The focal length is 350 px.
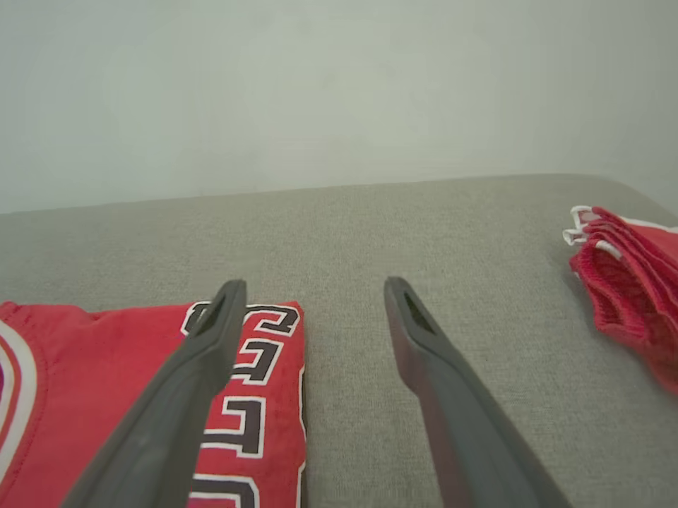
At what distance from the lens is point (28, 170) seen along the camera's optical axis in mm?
617

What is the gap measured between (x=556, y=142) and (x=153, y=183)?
705mm

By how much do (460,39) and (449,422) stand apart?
58.1cm

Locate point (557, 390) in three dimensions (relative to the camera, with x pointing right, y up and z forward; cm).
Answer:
(12.6, -7.8, 19.4)

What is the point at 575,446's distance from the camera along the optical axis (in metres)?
0.170

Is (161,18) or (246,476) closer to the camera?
(246,476)

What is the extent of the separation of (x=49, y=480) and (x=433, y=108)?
61.0 cm

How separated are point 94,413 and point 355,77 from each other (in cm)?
53.3

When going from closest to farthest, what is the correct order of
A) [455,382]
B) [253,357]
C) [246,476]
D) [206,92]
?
1. [455,382]
2. [246,476]
3. [253,357]
4. [206,92]

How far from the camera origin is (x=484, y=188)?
41.7 centimetres

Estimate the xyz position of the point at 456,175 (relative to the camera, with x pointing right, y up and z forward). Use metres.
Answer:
(0.206, 0.138, 0.623)

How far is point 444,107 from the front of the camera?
0.563 meters

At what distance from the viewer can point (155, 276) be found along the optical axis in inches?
11.81

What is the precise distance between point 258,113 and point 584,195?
18.57 inches

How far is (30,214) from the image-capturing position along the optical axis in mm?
451

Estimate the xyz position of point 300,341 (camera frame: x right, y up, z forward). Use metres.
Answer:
(-0.023, -0.052, 0.202)

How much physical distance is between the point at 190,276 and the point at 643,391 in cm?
32.7

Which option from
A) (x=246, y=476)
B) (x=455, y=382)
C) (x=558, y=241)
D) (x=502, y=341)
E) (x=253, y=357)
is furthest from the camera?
(x=558, y=241)

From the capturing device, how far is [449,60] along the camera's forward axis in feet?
1.733

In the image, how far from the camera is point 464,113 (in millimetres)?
568

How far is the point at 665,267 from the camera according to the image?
19.6 centimetres

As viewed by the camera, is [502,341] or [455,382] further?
[502,341]

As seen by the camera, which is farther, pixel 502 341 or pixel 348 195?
pixel 348 195
